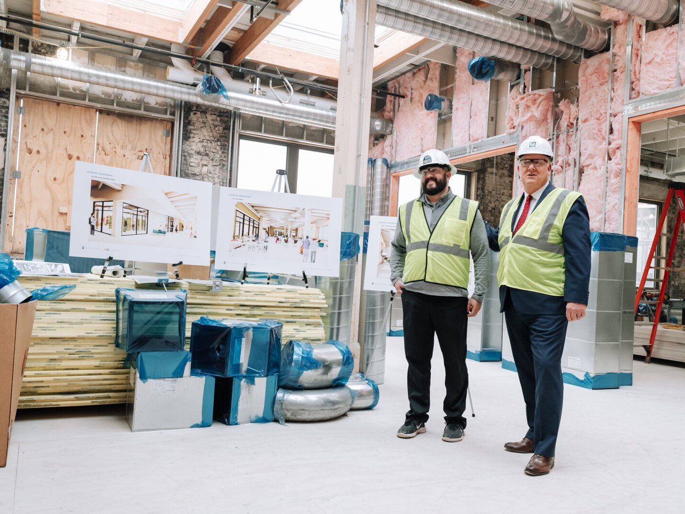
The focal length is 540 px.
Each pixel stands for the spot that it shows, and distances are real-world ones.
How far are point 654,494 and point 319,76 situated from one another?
905 centimetres

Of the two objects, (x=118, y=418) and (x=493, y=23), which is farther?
(x=493, y=23)

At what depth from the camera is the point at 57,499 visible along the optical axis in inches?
82.3

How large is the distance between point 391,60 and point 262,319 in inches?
259

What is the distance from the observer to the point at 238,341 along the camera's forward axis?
318cm

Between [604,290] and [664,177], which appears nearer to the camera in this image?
[604,290]

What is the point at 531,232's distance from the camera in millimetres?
2701

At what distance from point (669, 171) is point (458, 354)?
904 cm

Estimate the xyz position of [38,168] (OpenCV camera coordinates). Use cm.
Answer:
(-489, -142, 872)

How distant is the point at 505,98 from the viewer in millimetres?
8039

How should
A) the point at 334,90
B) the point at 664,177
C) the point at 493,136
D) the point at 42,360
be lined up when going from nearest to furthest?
the point at 42,360 → the point at 493,136 → the point at 334,90 → the point at 664,177

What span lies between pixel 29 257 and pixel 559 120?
6475mm

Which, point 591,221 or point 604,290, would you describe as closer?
point 604,290

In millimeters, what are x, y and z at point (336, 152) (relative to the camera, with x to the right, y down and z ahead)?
(-55, -930, 4779)

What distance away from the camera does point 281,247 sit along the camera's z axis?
3.96 metres

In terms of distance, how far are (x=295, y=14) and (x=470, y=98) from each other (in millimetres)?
3119

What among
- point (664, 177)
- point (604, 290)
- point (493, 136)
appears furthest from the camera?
point (664, 177)

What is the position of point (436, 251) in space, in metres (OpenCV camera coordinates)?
(0.54, -0.03, 3.04)

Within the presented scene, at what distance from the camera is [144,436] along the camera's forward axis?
9.60ft

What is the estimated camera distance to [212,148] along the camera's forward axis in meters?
9.86

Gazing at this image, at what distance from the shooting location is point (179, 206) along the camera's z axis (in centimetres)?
365

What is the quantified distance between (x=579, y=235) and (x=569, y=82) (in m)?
5.33

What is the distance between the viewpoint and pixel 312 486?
2312 millimetres
